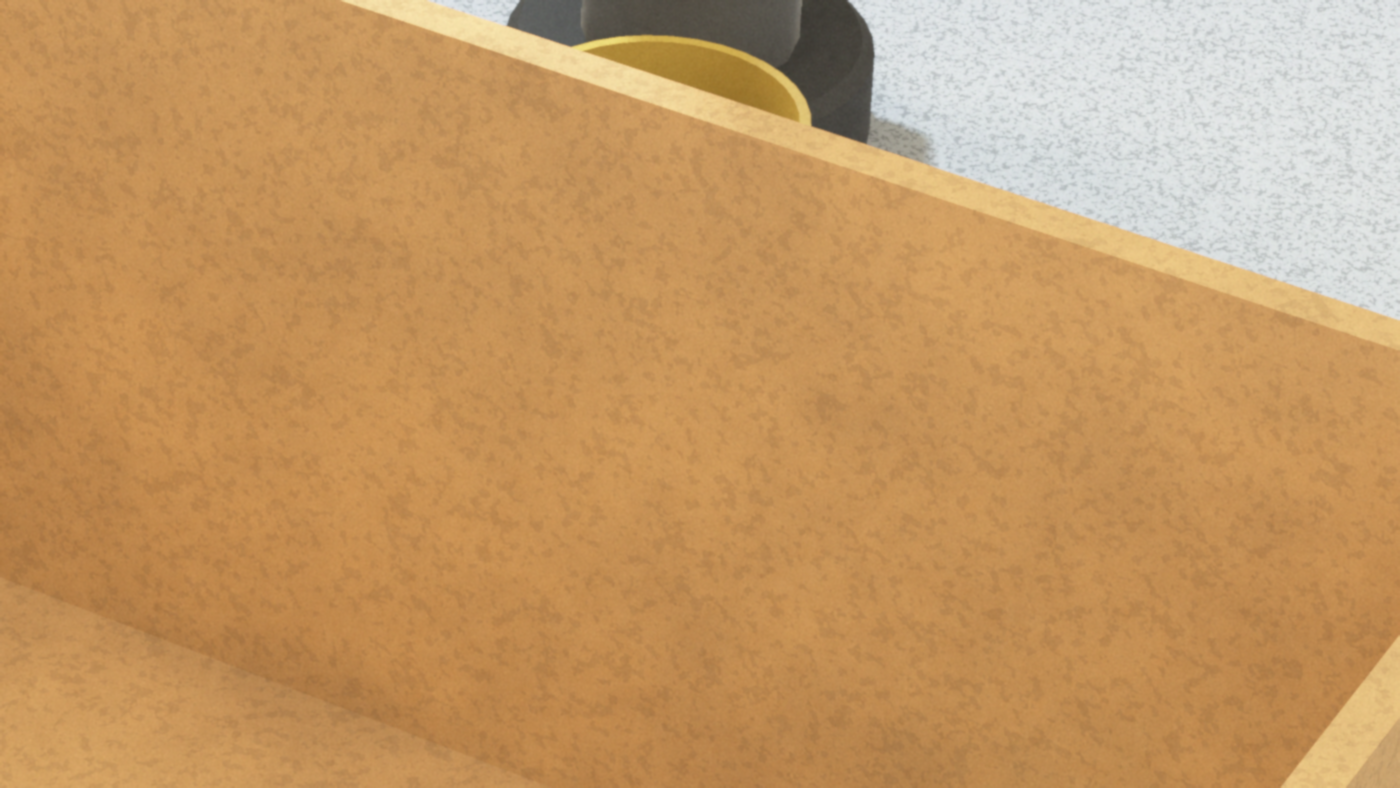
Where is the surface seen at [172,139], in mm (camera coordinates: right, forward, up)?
(-133, 1547, 64)

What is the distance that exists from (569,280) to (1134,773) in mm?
183

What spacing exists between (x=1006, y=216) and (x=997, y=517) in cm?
8.4

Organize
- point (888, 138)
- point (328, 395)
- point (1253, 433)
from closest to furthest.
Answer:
point (1253, 433) < point (328, 395) < point (888, 138)

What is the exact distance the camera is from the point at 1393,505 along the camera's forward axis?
4.635 feet

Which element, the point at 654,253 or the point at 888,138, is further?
the point at 888,138

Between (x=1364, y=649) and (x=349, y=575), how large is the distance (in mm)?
291

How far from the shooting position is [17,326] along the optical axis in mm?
1608

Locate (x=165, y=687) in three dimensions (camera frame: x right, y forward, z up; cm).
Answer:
(-14.1, 162.3, -7.8)

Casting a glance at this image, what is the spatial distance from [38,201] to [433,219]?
4.85 inches

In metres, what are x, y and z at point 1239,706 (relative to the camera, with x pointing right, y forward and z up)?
(0.129, 1.466, -0.075)

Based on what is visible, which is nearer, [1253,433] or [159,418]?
[1253,433]

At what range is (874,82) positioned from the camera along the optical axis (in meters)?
1.89

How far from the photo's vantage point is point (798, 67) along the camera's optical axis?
183.0 centimetres

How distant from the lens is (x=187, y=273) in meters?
1.57

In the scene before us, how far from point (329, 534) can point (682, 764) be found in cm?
11.1

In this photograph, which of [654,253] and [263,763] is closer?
[654,253]

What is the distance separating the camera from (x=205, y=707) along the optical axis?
1.62m

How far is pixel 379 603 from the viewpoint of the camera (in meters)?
1.59

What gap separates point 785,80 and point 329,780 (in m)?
0.24

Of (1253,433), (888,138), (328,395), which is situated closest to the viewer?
(1253,433)

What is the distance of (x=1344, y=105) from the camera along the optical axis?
189.2cm

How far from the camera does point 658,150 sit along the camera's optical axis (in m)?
1.47
